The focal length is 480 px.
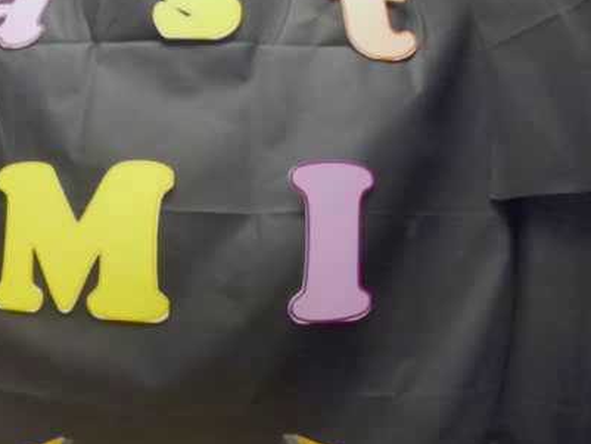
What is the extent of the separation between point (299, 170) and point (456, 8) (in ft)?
2.372

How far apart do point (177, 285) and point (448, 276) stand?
53.4cm

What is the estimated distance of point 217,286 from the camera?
2.535 ft

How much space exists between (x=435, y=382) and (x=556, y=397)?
0.966 feet

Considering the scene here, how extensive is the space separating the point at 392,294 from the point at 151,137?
1.842 feet

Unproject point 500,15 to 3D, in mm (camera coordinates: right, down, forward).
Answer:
(567, -594, 1022)

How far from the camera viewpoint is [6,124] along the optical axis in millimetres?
803

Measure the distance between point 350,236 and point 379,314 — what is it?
0.600 ft

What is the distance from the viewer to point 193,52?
0.874 meters

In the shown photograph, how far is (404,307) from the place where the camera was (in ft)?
2.862

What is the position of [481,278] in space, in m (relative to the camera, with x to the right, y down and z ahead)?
(0.401, 0.128, 0.933)

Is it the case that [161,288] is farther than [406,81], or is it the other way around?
[406,81]

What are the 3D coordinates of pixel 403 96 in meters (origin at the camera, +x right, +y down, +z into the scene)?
(0.231, -0.287, 0.916)

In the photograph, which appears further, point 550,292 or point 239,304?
point 550,292

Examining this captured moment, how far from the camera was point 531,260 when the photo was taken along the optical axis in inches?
37.82

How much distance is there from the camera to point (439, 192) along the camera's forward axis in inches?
36.98

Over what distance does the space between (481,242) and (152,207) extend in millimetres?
677

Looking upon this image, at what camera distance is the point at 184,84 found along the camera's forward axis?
857 mm

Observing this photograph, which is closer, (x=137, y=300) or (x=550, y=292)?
(x=137, y=300)

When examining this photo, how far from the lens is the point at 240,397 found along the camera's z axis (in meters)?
0.766

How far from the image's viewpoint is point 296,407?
79.3cm
